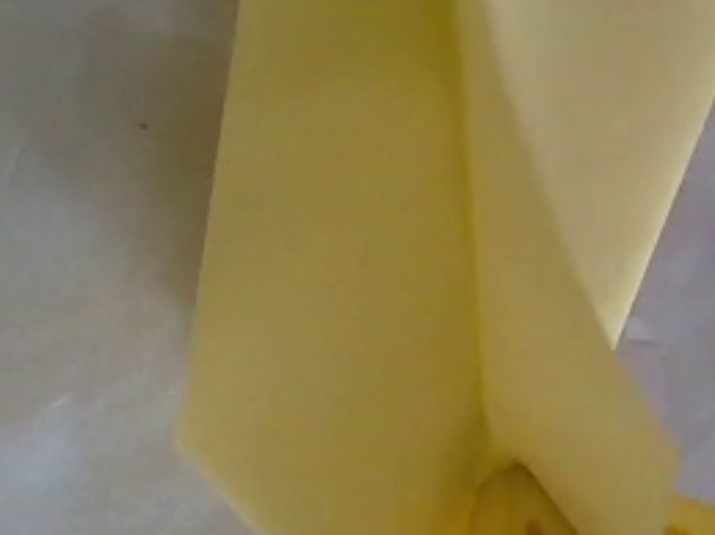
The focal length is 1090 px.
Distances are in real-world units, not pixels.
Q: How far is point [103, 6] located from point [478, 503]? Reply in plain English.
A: roughly 9.5 cm
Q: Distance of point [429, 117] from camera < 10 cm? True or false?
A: False
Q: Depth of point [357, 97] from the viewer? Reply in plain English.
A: Looks like 13.7 cm.
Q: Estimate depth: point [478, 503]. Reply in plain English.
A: The camera is 16.9 cm from point [478, 503].
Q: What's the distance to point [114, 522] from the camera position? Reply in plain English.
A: Roughly 14.7 cm from the viewpoint.
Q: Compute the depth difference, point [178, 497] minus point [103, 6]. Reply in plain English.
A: by 3.7 cm
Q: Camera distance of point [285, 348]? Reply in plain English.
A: Roughly 14.8 cm from the viewpoint.
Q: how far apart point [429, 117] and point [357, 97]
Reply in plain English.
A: Close to 1.2 cm.
